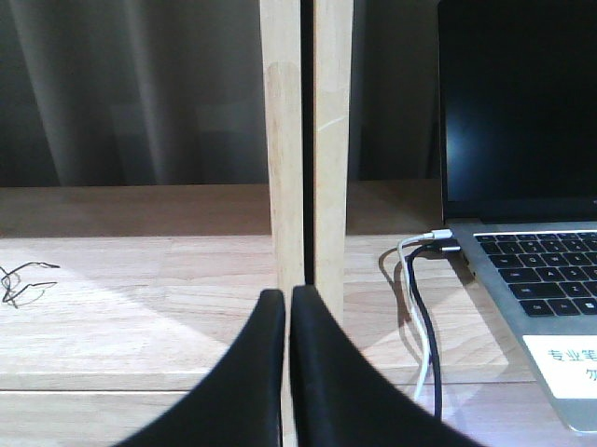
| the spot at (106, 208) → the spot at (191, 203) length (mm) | 98 |
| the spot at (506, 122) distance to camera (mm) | 450 |
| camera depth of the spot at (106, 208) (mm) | 543 |
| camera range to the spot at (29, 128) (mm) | 640 |
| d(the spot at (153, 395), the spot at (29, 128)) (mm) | 475 |
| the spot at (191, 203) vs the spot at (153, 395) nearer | spot at (153, 395) |
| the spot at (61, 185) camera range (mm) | 673 |
